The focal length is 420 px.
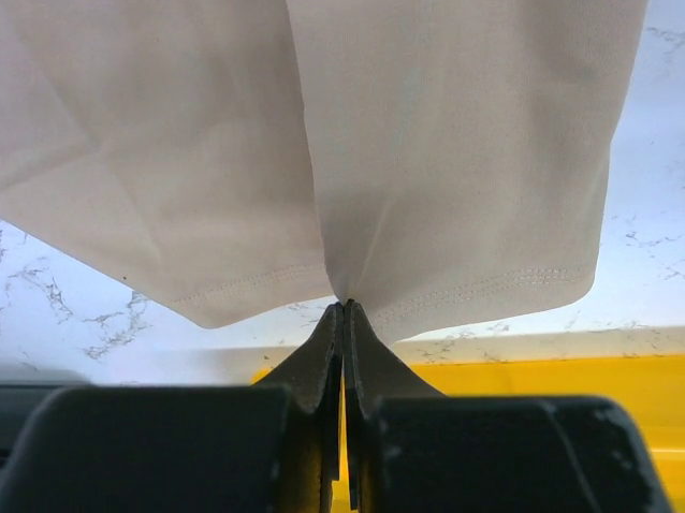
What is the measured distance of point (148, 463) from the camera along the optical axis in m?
0.03

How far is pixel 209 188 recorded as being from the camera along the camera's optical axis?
0.21 m

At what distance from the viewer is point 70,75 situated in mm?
179

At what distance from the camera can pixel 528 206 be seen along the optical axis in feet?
0.59

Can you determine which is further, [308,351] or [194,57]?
[194,57]

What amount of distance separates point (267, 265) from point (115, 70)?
114 millimetres

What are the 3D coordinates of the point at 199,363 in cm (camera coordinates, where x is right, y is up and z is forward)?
(-10.4, -7.8, 30.7)

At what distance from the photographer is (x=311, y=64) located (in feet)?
0.52

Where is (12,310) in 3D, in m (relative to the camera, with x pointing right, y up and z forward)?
(-0.234, -0.038, 0.298)

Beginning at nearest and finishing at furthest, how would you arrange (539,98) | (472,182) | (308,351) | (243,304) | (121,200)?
(308,351) < (539,98) < (472,182) < (121,200) < (243,304)

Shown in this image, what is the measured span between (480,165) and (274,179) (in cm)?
9.2

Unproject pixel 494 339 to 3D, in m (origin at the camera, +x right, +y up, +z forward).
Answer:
(0.089, -0.049, 0.246)

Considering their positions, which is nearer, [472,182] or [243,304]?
[472,182]

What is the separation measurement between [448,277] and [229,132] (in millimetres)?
117

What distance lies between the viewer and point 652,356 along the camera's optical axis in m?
0.23

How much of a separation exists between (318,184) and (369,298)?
0.179ft

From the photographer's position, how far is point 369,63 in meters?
0.15

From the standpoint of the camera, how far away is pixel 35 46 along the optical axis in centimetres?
17.3

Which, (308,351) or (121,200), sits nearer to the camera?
(308,351)

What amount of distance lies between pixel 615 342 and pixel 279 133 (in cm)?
21.5

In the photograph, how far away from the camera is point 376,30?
0.485 feet

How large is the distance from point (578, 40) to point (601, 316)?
14.6cm

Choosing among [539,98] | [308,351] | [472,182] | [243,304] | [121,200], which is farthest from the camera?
[243,304]
